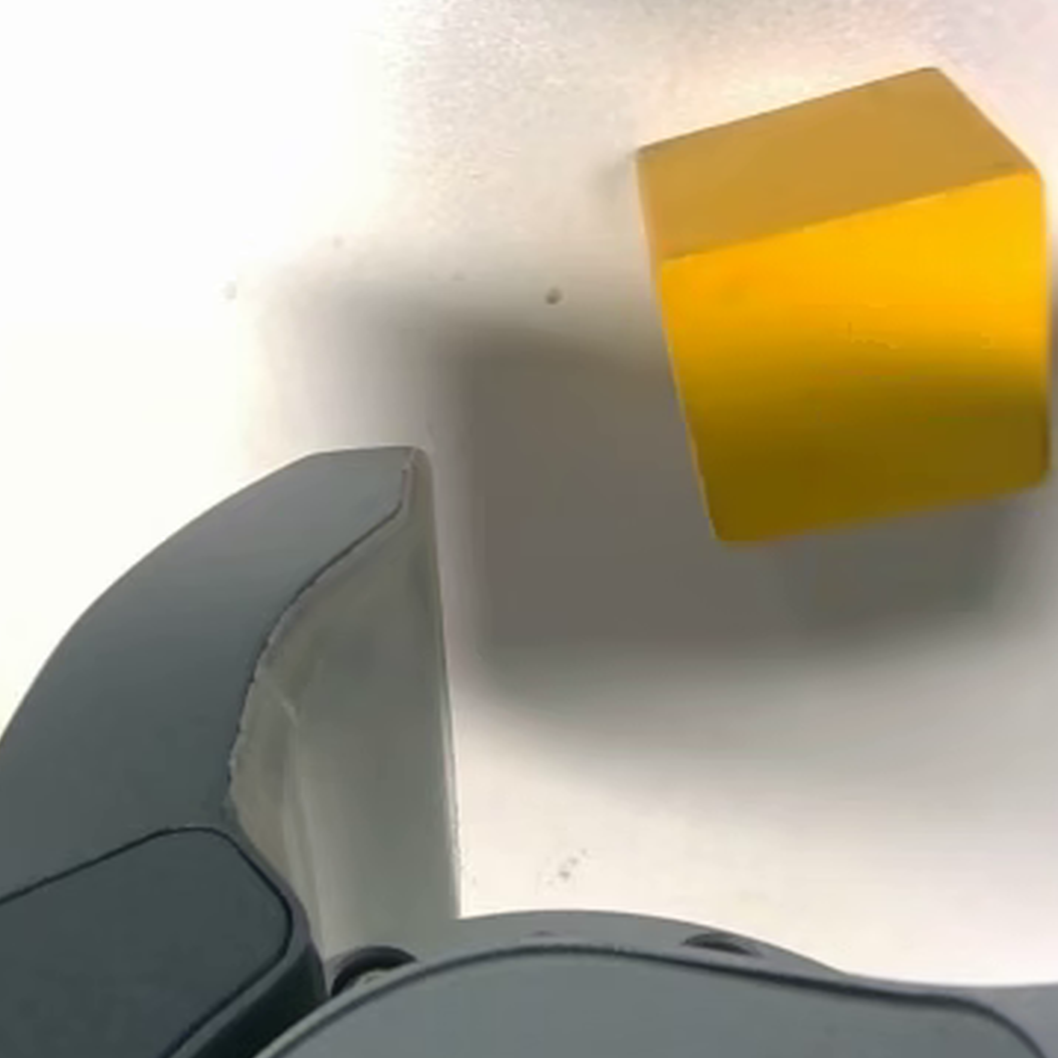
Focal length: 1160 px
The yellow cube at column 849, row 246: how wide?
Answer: 40 mm
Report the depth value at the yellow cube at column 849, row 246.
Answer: 124 mm
